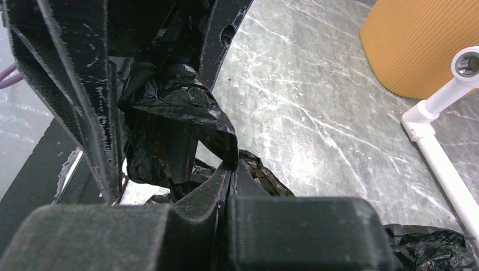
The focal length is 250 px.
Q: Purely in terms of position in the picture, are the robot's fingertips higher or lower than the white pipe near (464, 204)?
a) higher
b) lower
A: a
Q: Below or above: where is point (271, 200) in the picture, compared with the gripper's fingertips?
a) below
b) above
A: a
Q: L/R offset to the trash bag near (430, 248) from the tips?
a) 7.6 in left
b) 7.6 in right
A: b
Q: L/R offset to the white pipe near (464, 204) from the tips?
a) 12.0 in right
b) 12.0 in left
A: a
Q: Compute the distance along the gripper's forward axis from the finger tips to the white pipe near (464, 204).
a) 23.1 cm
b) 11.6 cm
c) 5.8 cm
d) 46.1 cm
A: c
